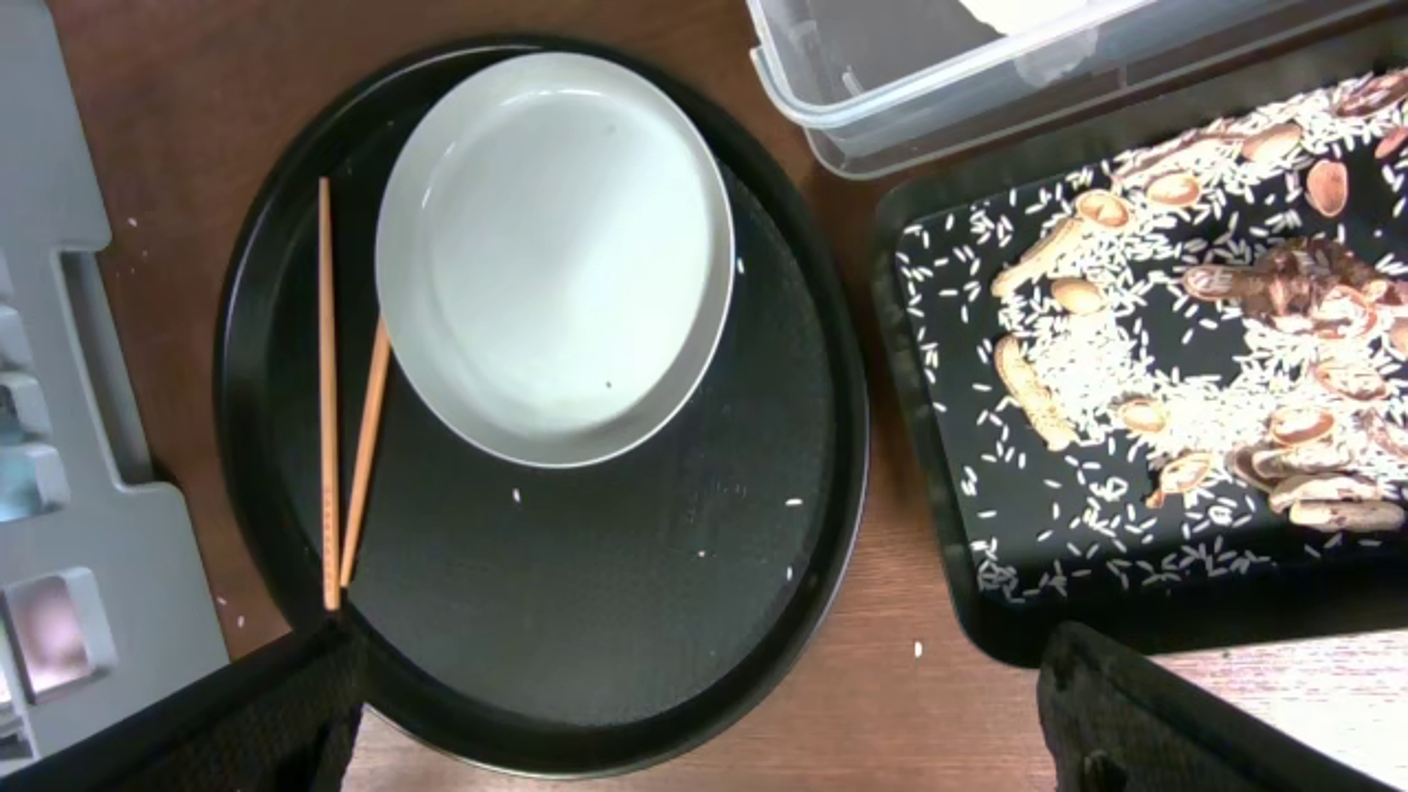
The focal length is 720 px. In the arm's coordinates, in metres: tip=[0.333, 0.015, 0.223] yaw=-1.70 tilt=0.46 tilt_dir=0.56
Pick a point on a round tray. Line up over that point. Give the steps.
Round tray: pixel (588, 603)
Going straight down, the gripper lands at: (854, 442)
Gap right in the image ≈ -0.131 m
Gap up in the image ≈ -0.091 m
Image right, in the arm's axes = (cos(yaw), sin(yaw)) = (cos(-1.70), sin(-1.70)) = (-0.129, -0.992)
Image up, in the arm's axes = (-sin(yaw), cos(yaw)) = (0.992, -0.129)
Move = gap right * image right + gap up * image up = -0.131 * (-0.129, -0.992) + (-0.091) * (0.992, -0.129) = (-0.073, 0.142) m
Goal = tip + move = (0.333, 0.015) + (-0.073, 0.142) = (0.260, 0.157) m
Distance to move = sqrt((-0.073)^2 + 0.142^2) = 0.160 m
Lined up before moving (within 0.02 m)? 0.160 >= 0.02, so no
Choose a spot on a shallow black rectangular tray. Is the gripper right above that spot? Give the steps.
Shallow black rectangular tray: pixel (1303, 601)
Going straight down, the gripper lands at: (854, 442)
Gap right in the image ≈ 0.159 m
Gap up in the image ≈ -0.049 m
Image right, in the arm's axes = (cos(yaw), sin(yaw)) = (cos(-1.70), sin(-1.70)) = (-0.129, -0.992)
Image up, in the arm's axes = (-sin(yaw), cos(yaw)) = (0.992, -0.129)
Move = gap right * image right + gap up * image up = 0.159 * (-0.129, -0.992) + (-0.049) * (0.992, -0.129) = (-0.069, -0.151) m
Goal = tip + move = (0.333, 0.015) + (-0.069, -0.151) = (0.264, -0.136) m
Distance to move = sqrt((-0.069)^2 + (-0.151)^2) = 0.166 m
Lined up (within 0.02 m)? 0.166 >= 0.02, so no
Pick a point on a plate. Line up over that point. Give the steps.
Plate: pixel (555, 229)
Going straight down, the gripper lands at: (854, 442)
Gap right in the image ≈ -0.144 m
Gap up in the image ≈ 0.094 m
Image right, in the arm's axes = (cos(yaw), sin(yaw)) = (cos(-1.70), sin(-1.70)) = (-0.129, -0.992)
Image up, in the arm's axes = (-sin(yaw), cos(yaw)) = (0.992, -0.129)
Move = gap right * image right + gap up * image up = -0.144 * (-0.129, -0.992) + 0.094 * (0.992, -0.129) = (0.112, 0.131) m
Goal = tip + move = (0.333, 0.015) + (0.112, 0.131) = (0.445, 0.146) m
Distance to move = sqrt(0.112^2 + 0.131^2) = 0.172 m
Lined up before moving (within 0.02 m)? 0.172 >= 0.02, so no
